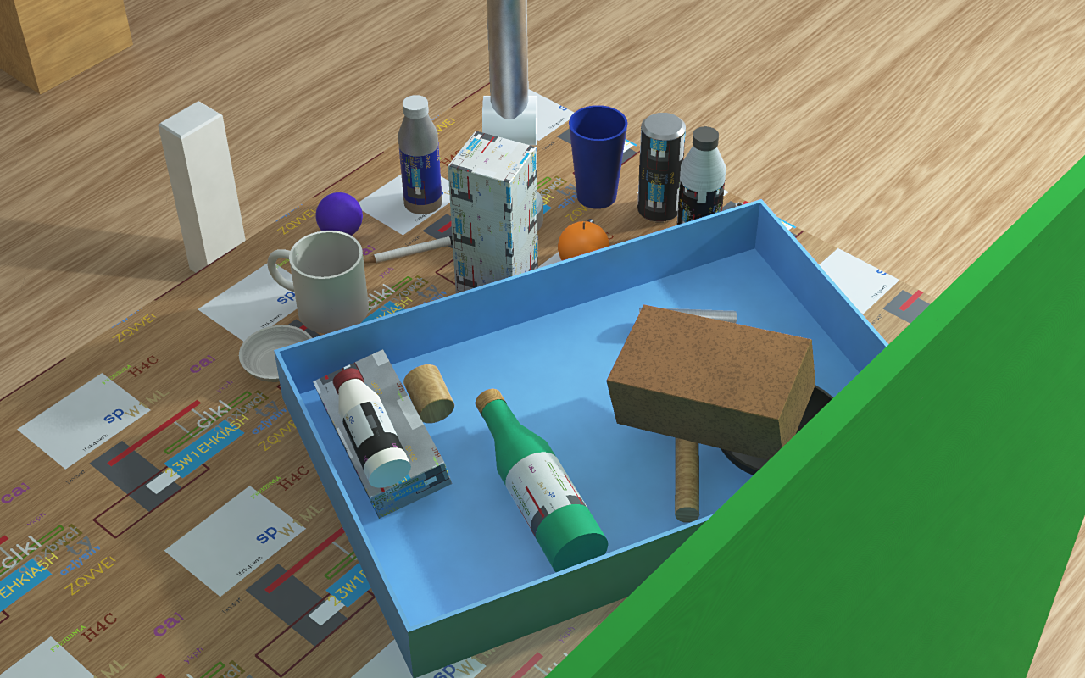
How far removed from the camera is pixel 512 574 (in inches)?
61.74

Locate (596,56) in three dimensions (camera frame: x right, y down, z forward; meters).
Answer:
(0.130, -0.685, 3.835)

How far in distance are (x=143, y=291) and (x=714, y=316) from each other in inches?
69.74

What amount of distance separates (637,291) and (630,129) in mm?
1815

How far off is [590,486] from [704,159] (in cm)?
42.4

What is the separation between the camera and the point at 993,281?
3.769 feet

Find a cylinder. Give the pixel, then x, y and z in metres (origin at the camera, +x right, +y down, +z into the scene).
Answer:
(429, 393), at (-0.119, 0.057, 1.659)

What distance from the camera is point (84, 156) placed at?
357.0 cm

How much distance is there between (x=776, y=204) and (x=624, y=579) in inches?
79.36

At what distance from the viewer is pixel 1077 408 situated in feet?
5.18

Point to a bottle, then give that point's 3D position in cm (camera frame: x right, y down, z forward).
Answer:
[370, 430], at (-17.3, 9.2, 158.3)

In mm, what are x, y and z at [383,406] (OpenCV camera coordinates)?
(-168, 71, 1668)

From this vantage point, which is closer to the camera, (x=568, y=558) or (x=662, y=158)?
(x=568, y=558)

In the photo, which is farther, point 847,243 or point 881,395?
point 847,243

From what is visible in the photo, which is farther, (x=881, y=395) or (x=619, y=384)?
(x=619, y=384)

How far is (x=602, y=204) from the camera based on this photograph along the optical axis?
77.60 inches

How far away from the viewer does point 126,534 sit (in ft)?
5.29

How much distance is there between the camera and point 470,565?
5.171 feet

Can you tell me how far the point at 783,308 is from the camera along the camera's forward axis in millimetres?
1839
